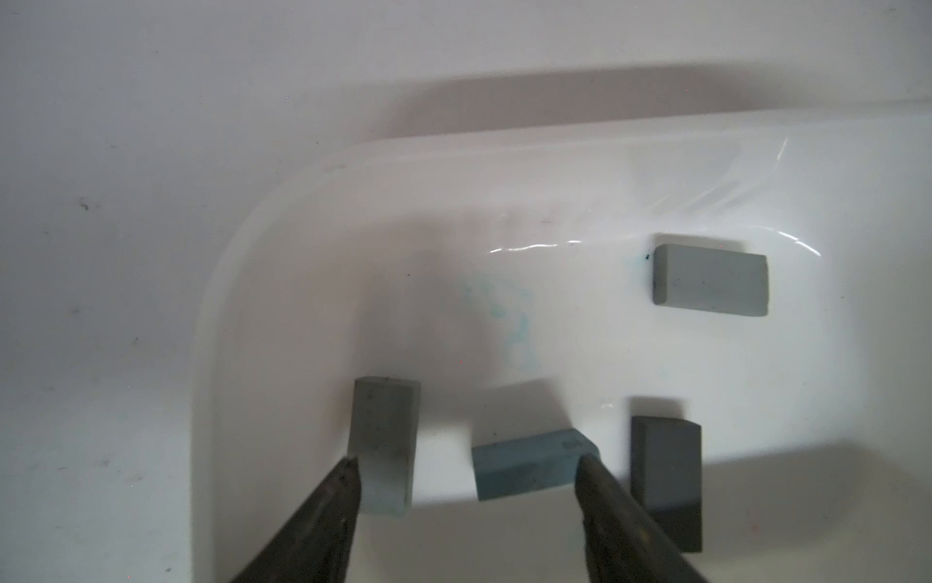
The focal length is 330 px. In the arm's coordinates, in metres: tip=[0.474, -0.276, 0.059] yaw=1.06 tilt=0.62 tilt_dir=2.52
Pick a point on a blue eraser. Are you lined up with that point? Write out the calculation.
Blue eraser: at (529, 468)
Spot straight below the gripper: (457, 433)
Error right in the picture ≈ 0.025 m
Error up in the picture ≈ -0.008 m
Picture right, in the arm's axes = (cos(yaw), sin(yaw)) = (cos(1.06), sin(1.06)) = (0.489, 0.872)
Picture up, in the arm's axes = (-sin(yaw), cos(yaw)) = (-0.872, 0.489)
Move = error right × picture right + error up × picture up = 0.025 × (0.489, 0.872) + (-0.008) × (-0.872, 0.489) = (0.019, 0.018) m
Goal = tip + move = (0.474, -0.276) + (0.019, 0.018) = (0.493, -0.258) m
Length of the move = √(0.019² + 0.018²) = 0.026 m
Lined up (within 0.02 m)? 0.026 ≥ 0.02, so no
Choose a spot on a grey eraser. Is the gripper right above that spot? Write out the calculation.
Grey eraser: at (385, 443)
Spot straight below the gripper: (457, 433)
Error right in the picture ≈ -0.026 m
Error up in the picture ≈ 0.000 m
Picture right, in the arm's axes = (cos(yaw), sin(yaw)) = (cos(1.06), sin(1.06)) = (0.489, 0.872)
Picture up, in the arm's axes = (-sin(yaw), cos(yaw)) = (-0.872, 0.489)
Move = error right × picture right + error up × picture up = -0.026 × (0.489, 0.872) + 0.000 × (-0.872, 0.489) = (-0.013, -0.023) m
Goal = tip + move = (0.474, -0.276) + (-0.013, -0.023) = (0.461, -0.299) m
Length of the move = √((-0.013)² + (-0.023)²) = 0.026 m
Lined up (within 0.02 m)? 0.026 ≥ 0.02, so no
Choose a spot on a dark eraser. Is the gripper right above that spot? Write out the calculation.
Dark eraser: at (665, 480)
Spot straight below the gripper: (457, 433)
Error right in the picture ≈ 0.079 m
Error up in the picture ≈ -0.016 m
Picture right, in the arm's axes = (cos(yaw), sin(yaw)) = (cos(1.06), sin(1.06)) = (0.489, 0.872)
Picture up, in the arm's axes = (-sin(yaw), cos(yaw)) = (-0.872, 0.489)
Move = error right × picture right + error up × picture up = 0.079 × (0.489, 0.872) + (-0.016) × (-0.872, 0.489) = (0.053, 0.061) m
Goal = tip + move = (0.474, -0.276) + (0.053, 0.061) = (0.527, -0.215) m
Length of the move = √(0.053² + 0.061²) = 0.081 m
Lined up (within 0.02 m)? 0.081 ≥ 0.02, so no
